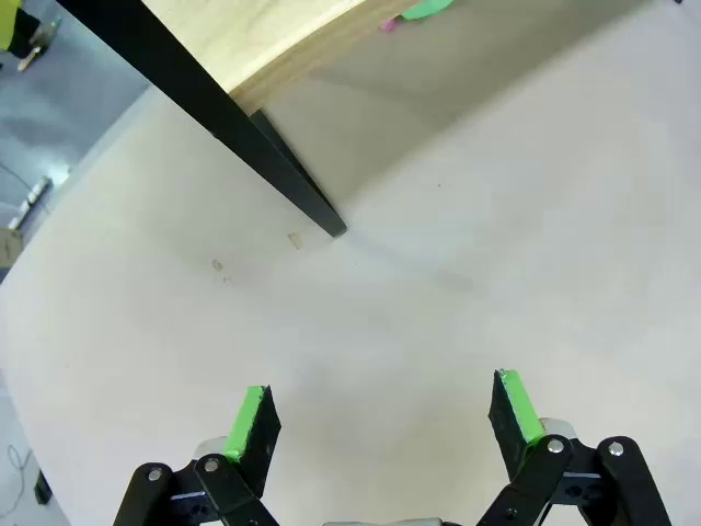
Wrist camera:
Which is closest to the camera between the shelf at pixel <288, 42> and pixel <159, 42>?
Pixel <159, 42>.
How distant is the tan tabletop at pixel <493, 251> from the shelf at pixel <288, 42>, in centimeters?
About 18.0 cm.
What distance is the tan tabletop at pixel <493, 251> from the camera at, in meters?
About 0.234 m.
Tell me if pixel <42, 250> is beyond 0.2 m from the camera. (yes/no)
Yes.
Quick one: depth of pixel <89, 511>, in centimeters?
About 26.6 cm.
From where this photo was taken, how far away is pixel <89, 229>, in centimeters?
About 29.8 cm.
